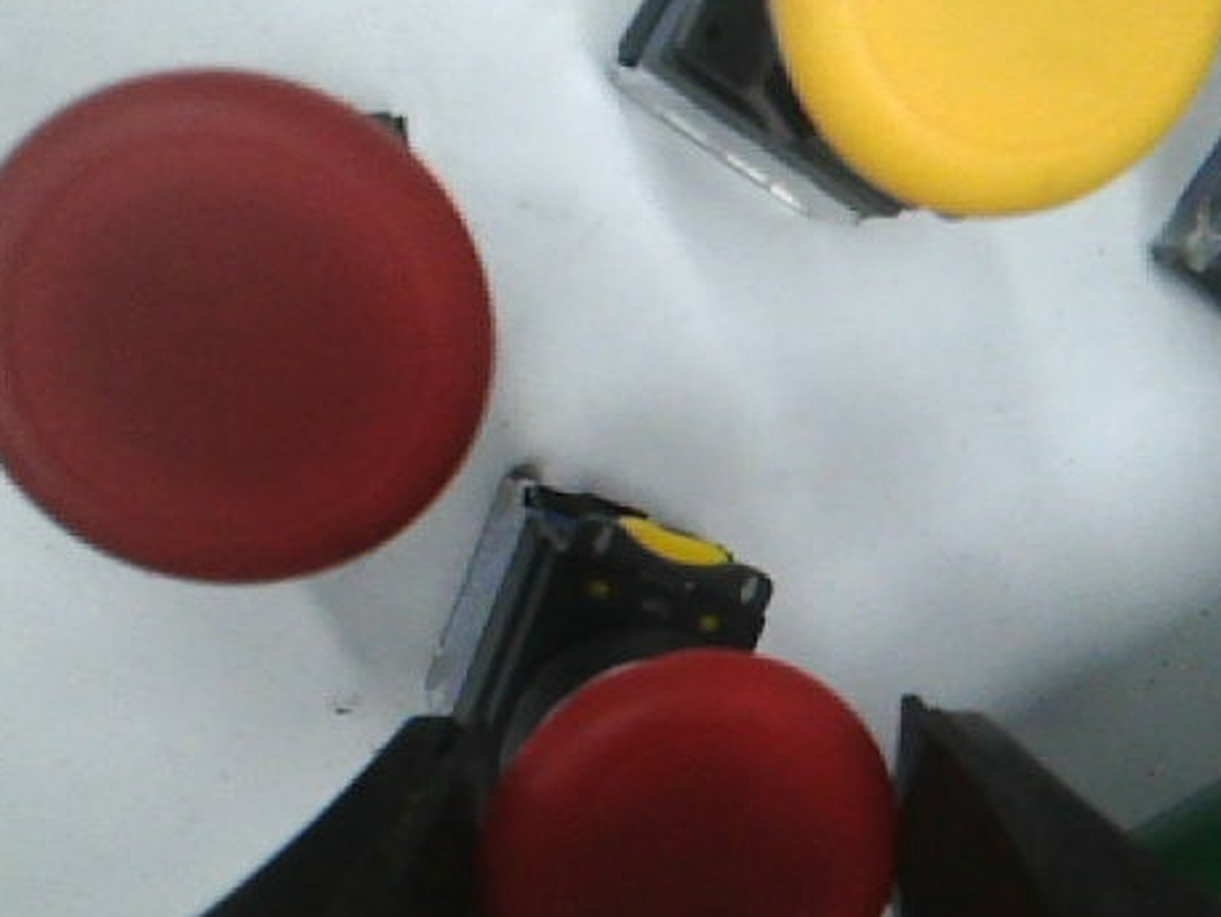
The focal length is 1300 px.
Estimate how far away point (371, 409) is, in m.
0.099
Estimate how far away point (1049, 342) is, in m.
0.191
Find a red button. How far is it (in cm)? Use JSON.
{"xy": [219, 302], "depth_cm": 9.5}
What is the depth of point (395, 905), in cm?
8.8
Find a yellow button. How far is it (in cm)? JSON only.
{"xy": [990, 67], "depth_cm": 10.3}
